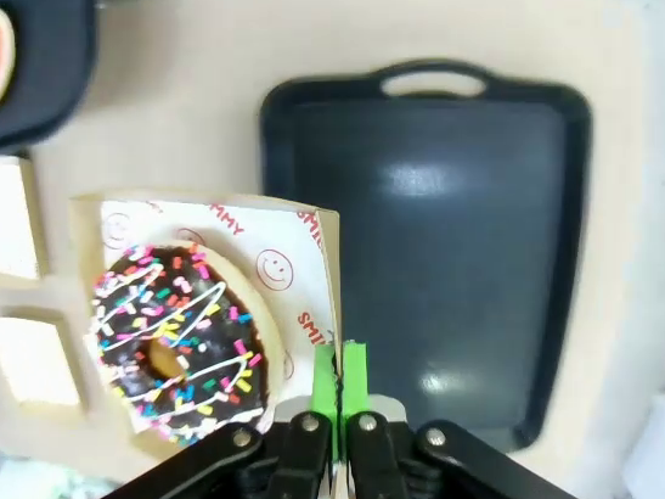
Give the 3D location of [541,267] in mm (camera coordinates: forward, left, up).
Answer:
(393, -201, -17)

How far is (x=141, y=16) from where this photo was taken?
1.125 feet

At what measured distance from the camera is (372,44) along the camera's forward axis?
0.35 meters

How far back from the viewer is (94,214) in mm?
175

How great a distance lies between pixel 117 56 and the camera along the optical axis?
35.5 centimetres

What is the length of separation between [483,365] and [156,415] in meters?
0.36

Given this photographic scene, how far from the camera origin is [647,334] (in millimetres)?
1367

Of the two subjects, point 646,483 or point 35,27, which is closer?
point 35,27

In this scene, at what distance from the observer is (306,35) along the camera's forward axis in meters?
0.35

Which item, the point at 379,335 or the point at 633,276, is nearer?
the point at 379,335

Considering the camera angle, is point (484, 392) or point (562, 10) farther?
point (484, 392)

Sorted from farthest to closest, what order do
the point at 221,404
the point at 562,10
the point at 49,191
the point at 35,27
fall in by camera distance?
the point at 49,191 → the point at 562,10 → the point at 35,27 → the point at 221,404

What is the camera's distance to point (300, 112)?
0.36 metres

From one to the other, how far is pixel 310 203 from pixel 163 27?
214mm

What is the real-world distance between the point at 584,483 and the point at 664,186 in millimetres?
1378

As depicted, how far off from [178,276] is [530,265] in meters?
0.34

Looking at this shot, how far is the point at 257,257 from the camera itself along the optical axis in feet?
0.52

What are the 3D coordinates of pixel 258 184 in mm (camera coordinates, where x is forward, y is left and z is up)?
(388, 66, 58)

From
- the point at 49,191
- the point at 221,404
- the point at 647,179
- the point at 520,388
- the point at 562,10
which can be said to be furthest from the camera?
the point at 647,179

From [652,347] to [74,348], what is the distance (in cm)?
184.1

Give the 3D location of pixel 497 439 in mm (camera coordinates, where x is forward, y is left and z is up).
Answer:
(453, -191, -220)

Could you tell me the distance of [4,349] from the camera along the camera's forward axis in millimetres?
444

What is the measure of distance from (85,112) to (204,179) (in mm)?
145
